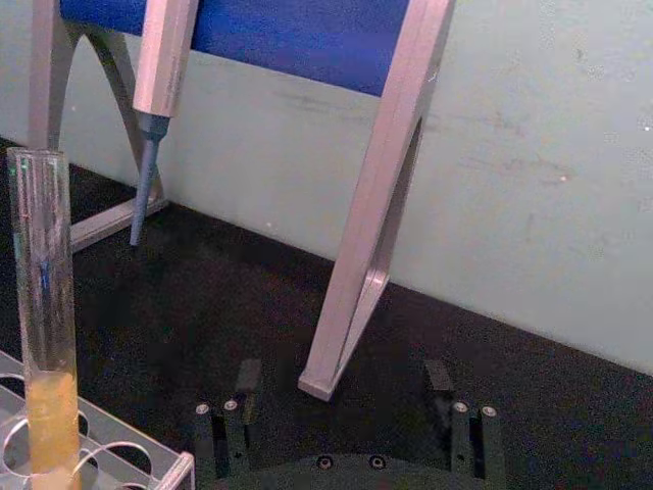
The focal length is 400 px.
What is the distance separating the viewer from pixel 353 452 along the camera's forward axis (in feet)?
0.873

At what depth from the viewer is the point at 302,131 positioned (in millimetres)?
405

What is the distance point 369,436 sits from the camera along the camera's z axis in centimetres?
27.8

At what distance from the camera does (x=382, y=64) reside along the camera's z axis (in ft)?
0.755

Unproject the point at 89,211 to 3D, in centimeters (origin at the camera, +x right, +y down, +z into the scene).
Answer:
(-26.9, -3.8, 45.6)

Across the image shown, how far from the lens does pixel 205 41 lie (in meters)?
0.264

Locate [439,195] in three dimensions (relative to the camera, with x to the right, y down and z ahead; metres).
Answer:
(0.108, -0.047, 0.378)

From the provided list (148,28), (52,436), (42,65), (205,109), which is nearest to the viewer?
(52,436)

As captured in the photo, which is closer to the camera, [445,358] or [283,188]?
[445,358]

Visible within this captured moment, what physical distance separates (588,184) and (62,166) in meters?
0.363

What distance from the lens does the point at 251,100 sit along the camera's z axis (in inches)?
16.17

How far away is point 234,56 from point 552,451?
353mm

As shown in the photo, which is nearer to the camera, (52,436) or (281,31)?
(52,436)

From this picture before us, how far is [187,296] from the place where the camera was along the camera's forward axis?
1.197 feet

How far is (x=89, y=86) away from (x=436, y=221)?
43.8 centimetres

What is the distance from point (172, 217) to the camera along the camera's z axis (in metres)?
0.476

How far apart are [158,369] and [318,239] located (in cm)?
22.1

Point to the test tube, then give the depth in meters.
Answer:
(43, 286), 0.149 meters
